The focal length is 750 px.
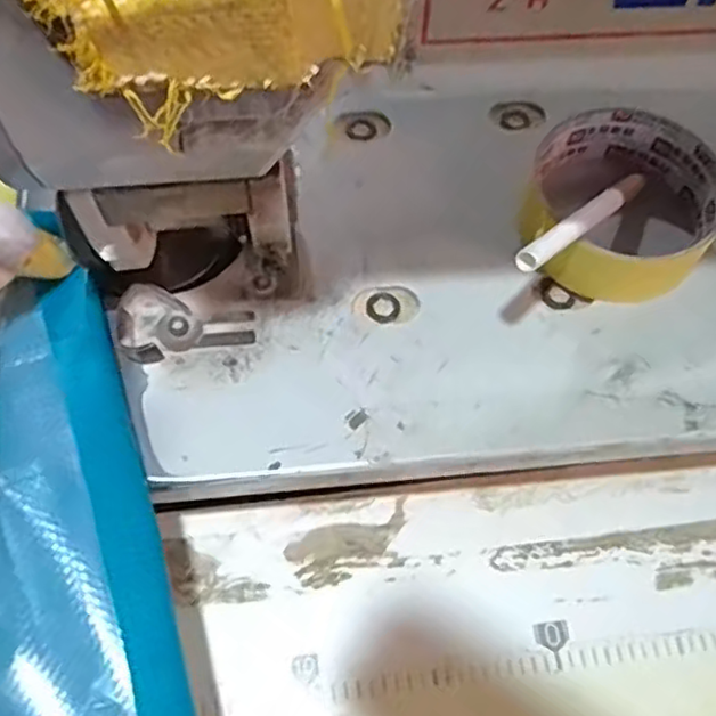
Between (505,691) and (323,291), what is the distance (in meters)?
0.176

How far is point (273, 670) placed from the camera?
0.966 ft

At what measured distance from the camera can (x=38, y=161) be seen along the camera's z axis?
0.213 m

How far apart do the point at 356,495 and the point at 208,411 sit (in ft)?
0.263

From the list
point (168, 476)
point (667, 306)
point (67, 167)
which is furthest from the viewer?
point (667, 306)

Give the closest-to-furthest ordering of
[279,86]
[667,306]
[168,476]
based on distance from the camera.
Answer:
[279,86] → [168,476] → [667,306]

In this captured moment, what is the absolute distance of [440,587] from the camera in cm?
31.2

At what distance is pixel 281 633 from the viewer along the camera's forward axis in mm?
301

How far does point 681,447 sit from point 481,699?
0.126 m

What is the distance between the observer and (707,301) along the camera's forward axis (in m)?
0.314

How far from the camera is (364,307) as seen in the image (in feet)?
1.023

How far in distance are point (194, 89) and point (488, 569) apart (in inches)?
8.95

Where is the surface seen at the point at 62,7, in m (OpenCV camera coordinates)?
(-0.062, -0.073, 0.156)

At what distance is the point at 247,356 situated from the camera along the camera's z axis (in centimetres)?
29.9

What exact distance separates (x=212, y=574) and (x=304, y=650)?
0.049 meters

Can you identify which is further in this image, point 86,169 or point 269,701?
point 269,701

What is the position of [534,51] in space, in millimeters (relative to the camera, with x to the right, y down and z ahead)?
(45, -79, 192)

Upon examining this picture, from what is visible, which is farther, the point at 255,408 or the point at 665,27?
the point at 255,408

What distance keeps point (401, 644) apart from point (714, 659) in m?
0.126

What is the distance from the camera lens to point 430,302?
31.4 centimetres

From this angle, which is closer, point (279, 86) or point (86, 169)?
point (279, 86)

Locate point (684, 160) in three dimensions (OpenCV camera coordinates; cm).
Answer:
(14.3, -8.7, 32.6)

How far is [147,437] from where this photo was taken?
28.3cm
